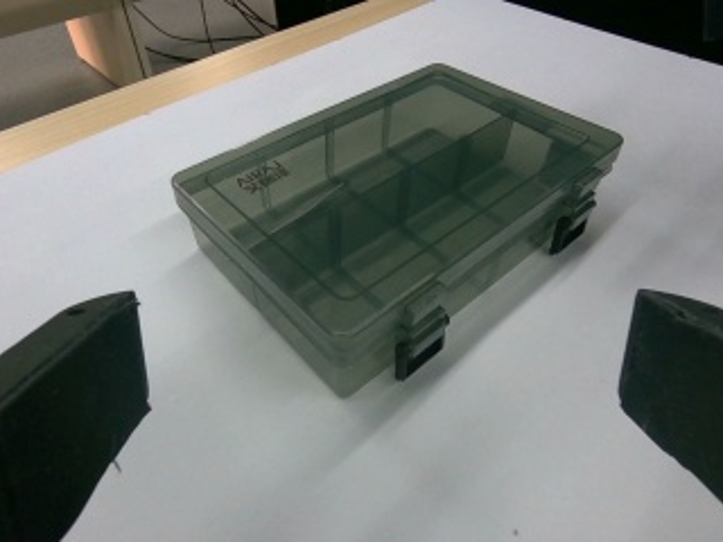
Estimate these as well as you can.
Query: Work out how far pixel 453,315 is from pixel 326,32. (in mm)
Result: About 406 millimetres.
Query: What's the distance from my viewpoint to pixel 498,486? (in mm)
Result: I'd say 189 millimetres.
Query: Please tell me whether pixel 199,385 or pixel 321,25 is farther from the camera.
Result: Pixel 321,25 sits farther back.
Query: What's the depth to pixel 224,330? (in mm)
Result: 235 millimetres or so.
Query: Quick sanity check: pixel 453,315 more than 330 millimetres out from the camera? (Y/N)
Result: N
